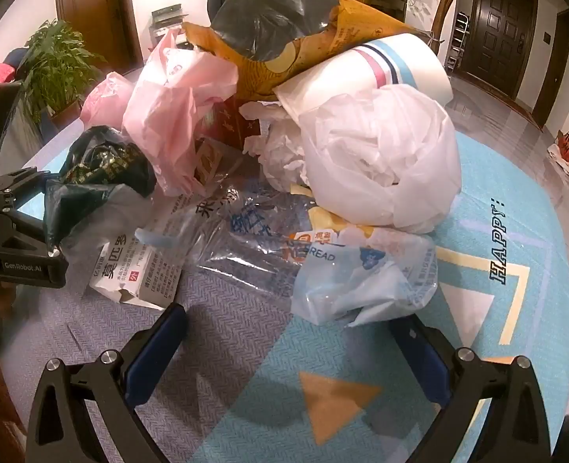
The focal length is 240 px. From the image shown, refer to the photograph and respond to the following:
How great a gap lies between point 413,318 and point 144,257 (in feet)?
0.430

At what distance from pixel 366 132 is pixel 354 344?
9.3 centimetres

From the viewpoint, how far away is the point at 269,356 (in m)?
0.100

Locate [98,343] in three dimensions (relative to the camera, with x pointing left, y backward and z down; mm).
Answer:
(108, -98, 63)

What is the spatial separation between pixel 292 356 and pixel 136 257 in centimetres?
9.3

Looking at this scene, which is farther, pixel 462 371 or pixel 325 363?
pixel 325 363

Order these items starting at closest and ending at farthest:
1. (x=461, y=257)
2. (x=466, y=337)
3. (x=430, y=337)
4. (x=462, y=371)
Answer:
(x=462, y=371)
(x=430, y=337)
(x=466, y=337)
(x=461, y=257)

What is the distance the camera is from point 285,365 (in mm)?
98

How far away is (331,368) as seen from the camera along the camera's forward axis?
0.096 meters

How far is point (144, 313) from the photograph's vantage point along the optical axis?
0.112 metres

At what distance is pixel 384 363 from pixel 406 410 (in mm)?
28

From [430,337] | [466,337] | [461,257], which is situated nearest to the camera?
[430,337]

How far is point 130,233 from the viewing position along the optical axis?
0.388 feet

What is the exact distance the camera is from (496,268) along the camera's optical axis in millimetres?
120

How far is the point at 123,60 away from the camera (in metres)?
2.175

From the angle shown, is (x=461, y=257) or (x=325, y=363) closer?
(x=325, y=363)

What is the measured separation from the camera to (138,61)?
93.43 inches

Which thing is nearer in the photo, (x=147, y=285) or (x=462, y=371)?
(x=462, y=371)

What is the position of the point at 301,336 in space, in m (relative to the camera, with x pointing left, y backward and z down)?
(-0.008, -0.106, 0.049)

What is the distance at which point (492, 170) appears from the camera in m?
0.186

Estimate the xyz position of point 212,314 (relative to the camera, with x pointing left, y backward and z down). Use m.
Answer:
(0.036, -0.113, 0.041)

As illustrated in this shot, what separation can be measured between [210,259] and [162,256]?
0.027m

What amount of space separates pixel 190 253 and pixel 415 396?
139 mm
